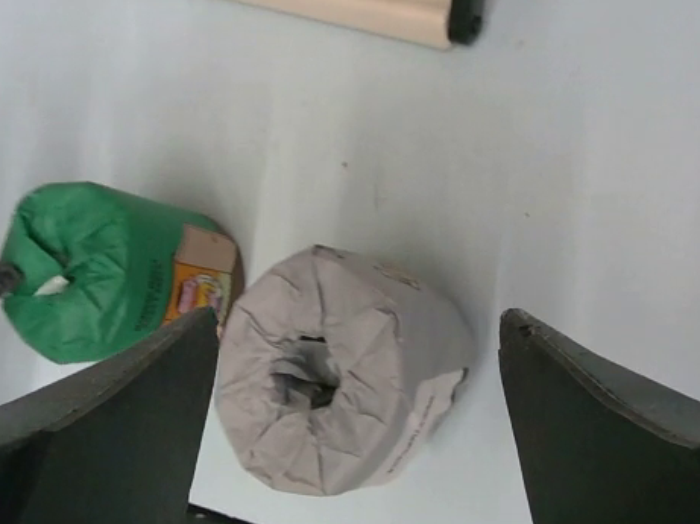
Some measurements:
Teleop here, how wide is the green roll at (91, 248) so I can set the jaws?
4.0 in
